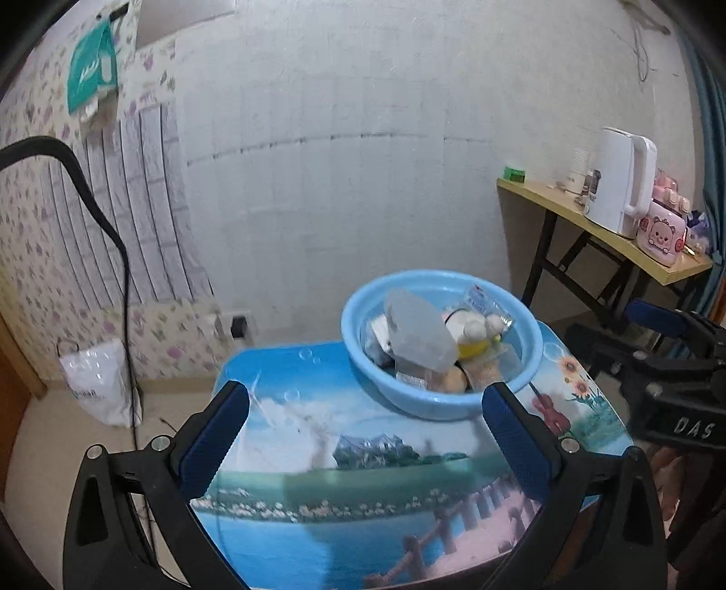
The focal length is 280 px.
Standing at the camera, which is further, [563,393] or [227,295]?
[227,295]

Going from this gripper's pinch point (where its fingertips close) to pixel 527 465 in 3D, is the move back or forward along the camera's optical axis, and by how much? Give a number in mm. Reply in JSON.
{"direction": "back", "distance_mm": 66}

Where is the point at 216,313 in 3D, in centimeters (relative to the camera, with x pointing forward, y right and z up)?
(79.9, -47.0, -3.5)

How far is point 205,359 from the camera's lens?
0.893 m

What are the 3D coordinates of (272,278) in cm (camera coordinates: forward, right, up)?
(77.1, -26.6, 7.1)

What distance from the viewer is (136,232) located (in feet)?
1.933

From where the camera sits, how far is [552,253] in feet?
2.733

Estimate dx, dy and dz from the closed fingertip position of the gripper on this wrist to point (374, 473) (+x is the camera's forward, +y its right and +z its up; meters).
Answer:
(0.128, 0.011, -0.147)

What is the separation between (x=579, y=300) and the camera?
1.129 m

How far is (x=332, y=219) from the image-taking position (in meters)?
0.712

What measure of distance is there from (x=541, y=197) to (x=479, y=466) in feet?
2.051

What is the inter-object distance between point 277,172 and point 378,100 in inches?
12.16

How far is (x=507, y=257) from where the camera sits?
2.906ft

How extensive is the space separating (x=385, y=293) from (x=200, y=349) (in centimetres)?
78.8

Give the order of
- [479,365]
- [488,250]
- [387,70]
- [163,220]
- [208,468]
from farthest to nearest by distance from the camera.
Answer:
[488,250]
[163,220]
[387,70]
[479,365]
[208,468]

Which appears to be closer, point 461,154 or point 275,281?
point 461,154

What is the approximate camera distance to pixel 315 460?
0.272m

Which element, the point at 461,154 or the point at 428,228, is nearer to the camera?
the point at 461,154

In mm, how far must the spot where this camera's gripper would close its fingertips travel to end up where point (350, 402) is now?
231

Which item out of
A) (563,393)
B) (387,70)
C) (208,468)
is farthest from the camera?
(387,70)

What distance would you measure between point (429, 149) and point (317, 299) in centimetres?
54.2

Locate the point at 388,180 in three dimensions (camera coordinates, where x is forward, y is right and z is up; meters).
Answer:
(0.678, 0.062, 0.319)

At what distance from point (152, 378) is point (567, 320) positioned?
6.533 ft

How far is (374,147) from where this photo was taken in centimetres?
62.1

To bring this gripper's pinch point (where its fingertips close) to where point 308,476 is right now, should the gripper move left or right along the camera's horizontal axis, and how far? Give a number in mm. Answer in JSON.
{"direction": "left", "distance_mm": 60}

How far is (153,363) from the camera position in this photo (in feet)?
2.820

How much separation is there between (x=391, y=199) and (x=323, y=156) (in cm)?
21.4
